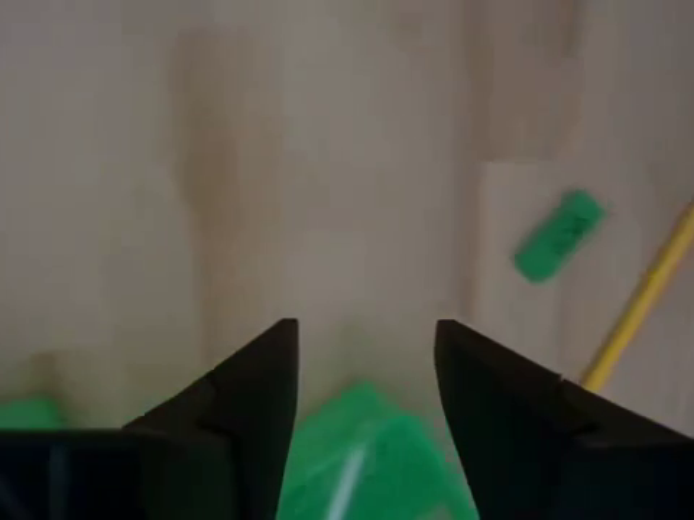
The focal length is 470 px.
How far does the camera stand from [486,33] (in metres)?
0.21

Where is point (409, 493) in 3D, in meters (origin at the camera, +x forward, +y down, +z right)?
(0.263, 0.132, 0.035)

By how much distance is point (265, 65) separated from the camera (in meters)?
0.20

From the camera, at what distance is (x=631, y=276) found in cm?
26.0

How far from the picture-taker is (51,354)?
0.21 m

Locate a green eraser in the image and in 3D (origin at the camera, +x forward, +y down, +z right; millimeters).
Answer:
(558, 236), at (242, -12, 108)

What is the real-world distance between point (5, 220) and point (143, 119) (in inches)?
2.95

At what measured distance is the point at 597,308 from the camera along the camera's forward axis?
0.26 m

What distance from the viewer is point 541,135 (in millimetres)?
231

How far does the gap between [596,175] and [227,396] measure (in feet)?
0.77

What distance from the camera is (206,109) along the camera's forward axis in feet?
0.66

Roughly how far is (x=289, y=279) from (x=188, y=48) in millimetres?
110

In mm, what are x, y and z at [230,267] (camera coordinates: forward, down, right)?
(219, 4, -55)

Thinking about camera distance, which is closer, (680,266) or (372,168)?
(372,168)

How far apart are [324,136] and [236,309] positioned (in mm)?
92

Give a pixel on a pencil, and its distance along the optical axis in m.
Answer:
[649, 295], 0.259 m

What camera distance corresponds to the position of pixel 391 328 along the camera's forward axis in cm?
24.1

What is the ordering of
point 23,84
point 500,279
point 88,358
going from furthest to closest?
point 500,279
point 88,358
point 23,84

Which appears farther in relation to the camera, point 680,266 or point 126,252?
point 680,266
